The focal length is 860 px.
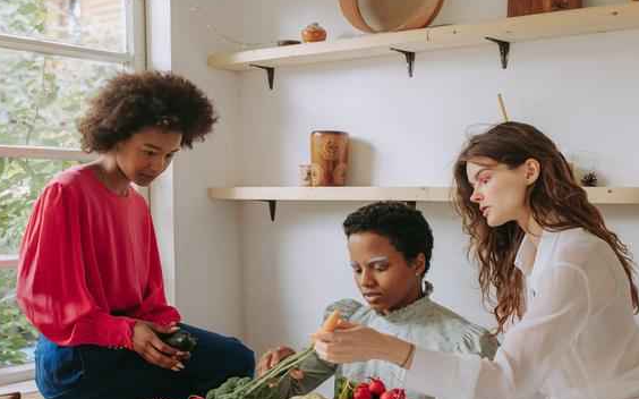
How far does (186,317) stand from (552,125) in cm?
150

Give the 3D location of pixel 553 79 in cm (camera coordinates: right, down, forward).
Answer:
(71, -36, 260)

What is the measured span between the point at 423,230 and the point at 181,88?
0.86 metres

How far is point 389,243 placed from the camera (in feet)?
7.07

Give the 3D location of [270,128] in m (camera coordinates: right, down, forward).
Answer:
(-0.19, -0.27, 3.33)

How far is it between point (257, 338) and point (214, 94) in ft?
3.17

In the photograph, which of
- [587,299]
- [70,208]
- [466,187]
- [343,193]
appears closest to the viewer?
[587,299]

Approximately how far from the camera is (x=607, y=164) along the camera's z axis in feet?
8.16

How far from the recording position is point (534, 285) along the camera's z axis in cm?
172

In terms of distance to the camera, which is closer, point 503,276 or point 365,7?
point 503,276

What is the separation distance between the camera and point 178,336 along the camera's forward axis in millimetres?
2484

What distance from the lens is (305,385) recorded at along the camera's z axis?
7.20 feet

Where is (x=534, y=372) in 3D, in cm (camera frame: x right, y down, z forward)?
(41, 33, 162)

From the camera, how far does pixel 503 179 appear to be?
1.83 m

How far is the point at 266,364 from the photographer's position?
213cm

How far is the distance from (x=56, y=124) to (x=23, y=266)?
0.72 metres

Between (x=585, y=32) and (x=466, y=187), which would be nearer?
(x=466, y=187)

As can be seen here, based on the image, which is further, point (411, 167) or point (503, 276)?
point (411, 167)

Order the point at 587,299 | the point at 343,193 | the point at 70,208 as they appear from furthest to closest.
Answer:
the point at 343,193 → the point at 70,208 → the point at 587,299

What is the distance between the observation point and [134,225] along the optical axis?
104 inches

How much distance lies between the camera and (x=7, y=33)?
112 inches

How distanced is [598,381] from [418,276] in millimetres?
629

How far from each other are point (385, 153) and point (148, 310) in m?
0.96
